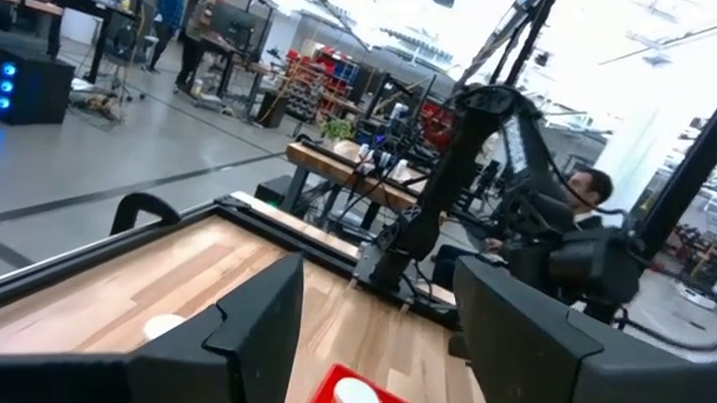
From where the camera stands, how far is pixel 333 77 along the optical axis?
16.243 ft

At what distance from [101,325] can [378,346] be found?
0.371 metres

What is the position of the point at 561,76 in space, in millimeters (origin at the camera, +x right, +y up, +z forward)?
(2270, 1393, 4561)

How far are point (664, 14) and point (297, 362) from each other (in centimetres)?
510.9

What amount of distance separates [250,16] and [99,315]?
521.6 centimetres

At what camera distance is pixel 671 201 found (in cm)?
65.9

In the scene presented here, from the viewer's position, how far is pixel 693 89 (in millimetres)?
3911

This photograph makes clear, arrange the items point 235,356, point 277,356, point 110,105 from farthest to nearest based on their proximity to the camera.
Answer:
point 110,105 > point 277,356 > point 235,356

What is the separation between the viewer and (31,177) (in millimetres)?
2412

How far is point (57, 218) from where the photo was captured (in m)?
2.133

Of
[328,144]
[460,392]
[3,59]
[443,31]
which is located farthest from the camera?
[443,31]

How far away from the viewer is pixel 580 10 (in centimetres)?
426.7

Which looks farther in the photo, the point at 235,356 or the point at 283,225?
the point at 283,225

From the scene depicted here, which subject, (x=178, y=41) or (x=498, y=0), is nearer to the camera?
(x=498, y=0)

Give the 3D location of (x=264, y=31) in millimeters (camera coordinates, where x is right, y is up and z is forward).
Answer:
(-1166, 2113, 5013)

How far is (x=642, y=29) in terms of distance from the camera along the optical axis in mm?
4170

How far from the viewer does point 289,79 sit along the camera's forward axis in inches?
199.26

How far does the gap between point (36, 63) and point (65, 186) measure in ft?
4.060

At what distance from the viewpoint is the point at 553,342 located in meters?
0.067

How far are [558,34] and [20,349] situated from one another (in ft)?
16.798

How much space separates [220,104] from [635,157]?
4.878 metres

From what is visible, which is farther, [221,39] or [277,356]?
[221,39]

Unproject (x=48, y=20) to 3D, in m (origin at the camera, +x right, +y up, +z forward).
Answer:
(-2.632, 1.533, 3.338)
